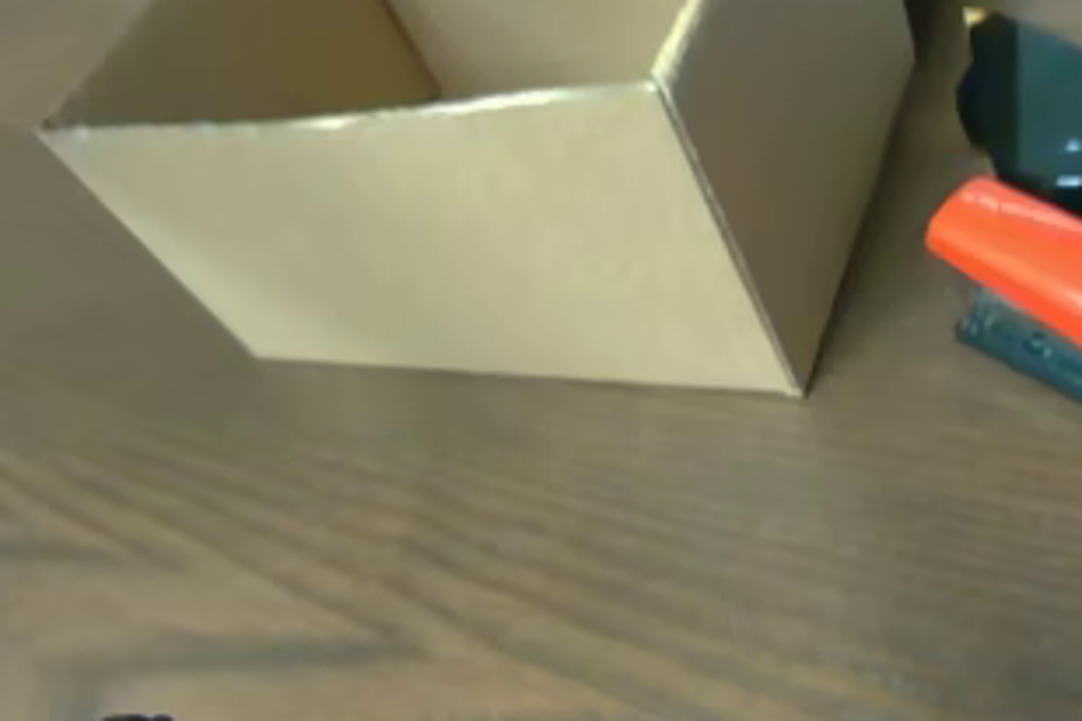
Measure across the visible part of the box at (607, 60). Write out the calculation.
Actual size ≈ 22.5 cm
Opposite edges: (131, 30), (906, 80)
Apparent size = √((906 − 131)² + (80 − 30)²) = 777 px
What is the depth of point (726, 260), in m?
0.249
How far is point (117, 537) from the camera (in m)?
0.339
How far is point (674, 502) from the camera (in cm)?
27.9
